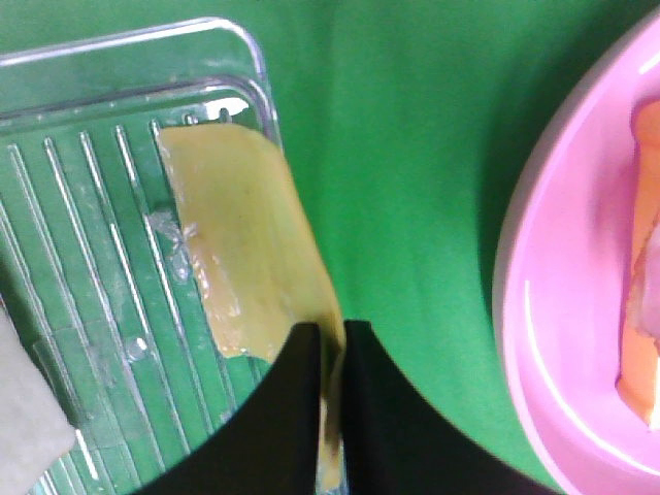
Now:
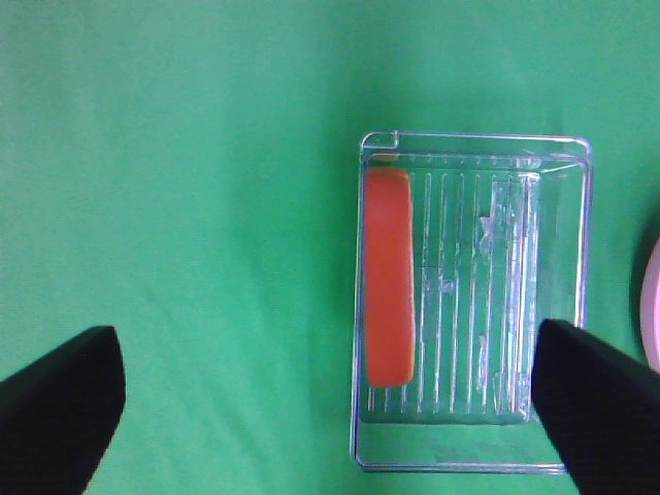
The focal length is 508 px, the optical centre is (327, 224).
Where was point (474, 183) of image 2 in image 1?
[117, 144]
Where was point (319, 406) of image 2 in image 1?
out of view
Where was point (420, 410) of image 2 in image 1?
out of view
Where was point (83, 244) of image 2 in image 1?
out of view
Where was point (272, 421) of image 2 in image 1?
out of view
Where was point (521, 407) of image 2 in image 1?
out of view
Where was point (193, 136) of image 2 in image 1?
out of view
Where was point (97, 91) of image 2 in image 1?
out of view
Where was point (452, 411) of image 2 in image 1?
out of view
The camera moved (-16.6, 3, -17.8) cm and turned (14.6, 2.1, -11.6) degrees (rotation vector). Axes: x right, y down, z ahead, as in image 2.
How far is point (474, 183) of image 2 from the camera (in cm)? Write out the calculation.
In image 1: (117, 144)
Lens distortion: small
Without the rotation = (117, 144) rotated by (-14.6, -2.1, 11.6) degrees = (106, 231)
Disparity in x = 106 - 474 = -368 px
Pixels from centre = 106 - 327 = -221 px
Depth = (focal length * move right - pixels from centre * move ahead) / disparity = (508 * (-16.6) - (-221) * (-17.8)) / (-368) = (-8432.8 - 3933.8) / (-368) = -12366.6 / (-368) = 33.6 cm
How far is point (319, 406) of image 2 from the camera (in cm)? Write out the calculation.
In image 1: out of view, so can't triangulate
Estimated depth ~ 34.1 cm
